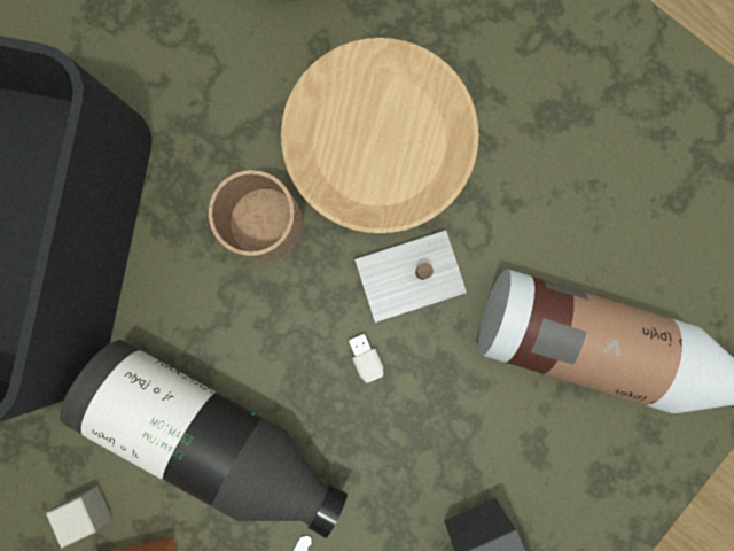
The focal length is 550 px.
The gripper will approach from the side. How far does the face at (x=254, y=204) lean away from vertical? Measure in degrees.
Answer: ~90°
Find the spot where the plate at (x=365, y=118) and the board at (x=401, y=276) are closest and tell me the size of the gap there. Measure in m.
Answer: ~0.010 m
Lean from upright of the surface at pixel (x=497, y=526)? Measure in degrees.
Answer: ~0°
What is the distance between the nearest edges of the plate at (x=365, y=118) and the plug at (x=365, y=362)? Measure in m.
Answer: ~0.070 m
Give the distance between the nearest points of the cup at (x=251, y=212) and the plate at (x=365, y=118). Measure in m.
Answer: ~0.006 m
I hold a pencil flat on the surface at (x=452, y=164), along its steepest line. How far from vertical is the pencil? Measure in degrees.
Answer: ~55°
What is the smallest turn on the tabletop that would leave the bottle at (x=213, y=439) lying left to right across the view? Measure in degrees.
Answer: ~28°
